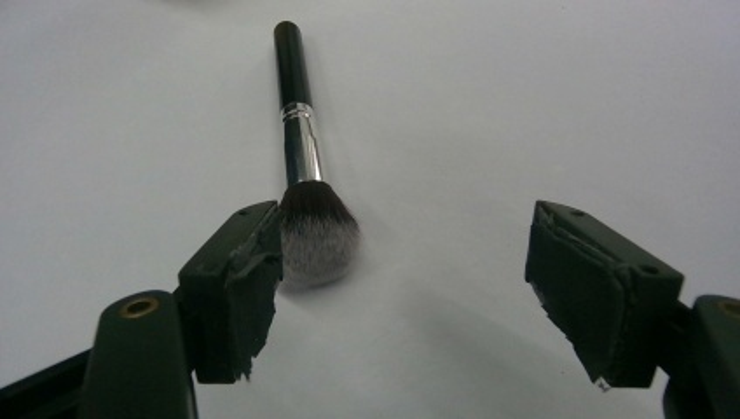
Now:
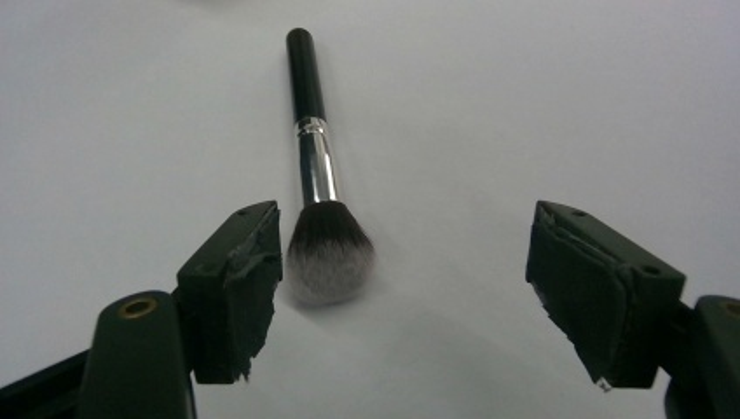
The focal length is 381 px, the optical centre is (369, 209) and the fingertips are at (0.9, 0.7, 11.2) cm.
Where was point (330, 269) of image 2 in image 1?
[311, 246]
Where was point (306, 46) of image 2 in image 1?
[293, 38]
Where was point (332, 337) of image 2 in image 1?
[319, 321]
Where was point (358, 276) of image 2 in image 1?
[342, 254]
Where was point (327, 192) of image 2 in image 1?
[310, 173]
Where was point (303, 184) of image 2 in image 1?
[287, 166]
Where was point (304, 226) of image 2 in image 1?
[286, 204]
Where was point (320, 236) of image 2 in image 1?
[300, 213]
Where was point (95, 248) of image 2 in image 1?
[86, 244]
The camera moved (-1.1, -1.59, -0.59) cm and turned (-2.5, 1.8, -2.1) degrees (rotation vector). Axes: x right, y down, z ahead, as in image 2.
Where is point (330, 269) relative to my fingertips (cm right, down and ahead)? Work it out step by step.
Same point in image 1: (311, 246)
Lens distortion: small
With the camera's turn undone = (311, 246) rotated by (2.5, -1.8, 2.1) degrees = (298, 227)
Disparity in y = 227 − 269 = -42 px
Pixels from centre = 227 − 209 = 18 px
Depth = (focal length × move down − pixels from centre × move ahead) ÷ disparity = (381 × (-1.59) − 18 × (-0.59)) ÷ (-42) = (-605.79 − (-10.62)) ÷ (-42) = -595.17 ÷ (-42) = 14.2 cm
Right of the camera = (x − centre x) × depth ÷ focal length = (330 − 369) × 14.2 ÷ 381 = -1.5 cm
Down from the camera = (y − centre y) × depth ÷ focal length = (269 − 209) × 14.2 ÷ 381 = 2.2 cm
From the fingertips = (right, down, depth) − fingertips = (-1.5, 2.2, 14.2) − (0.9, 0.7, 11.2) = (-2.4, 1.5, 3.0) cm
Between the fingers? no
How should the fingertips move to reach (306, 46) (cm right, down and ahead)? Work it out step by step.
Same point in image 1: (293, 38)
Lens distortion: small
With the camera's turn undone = (293, 38) rotated by (2.5, -1.8, 2.1) degrees = (286, 13)
Disparity in y = 13 − 46 = -33 px
Pixels from centre = 13 − 209 = -196 px
Depth = (focal length × move down − pixels from centre × move ahead) ÷ disparity = (381 × (-1.59) − (-196) × (-0.59)) ÷ (-33) = (-605.79 − 115.64) ÷ (-33) = -721.43 ÷ (-33) = 21.9 cm
Right of the camera = (x − centre x) × depth ÷ focal length = (306 − 369) × 21.9 ÷ 381 = -3.6 cm
Down from the camera = (y − centre y) × depth ÷ focal length = (46 − 209) × 21.9 ÷ 381 = -9.4 cm
From the fingertips = (right, down, depth) − fingertips = (-3.6, -9.4, 21.9) − (0.9, 0.7, 11.2) = (-4.5, -10.1, 10.7) cm
Between the fingers? no
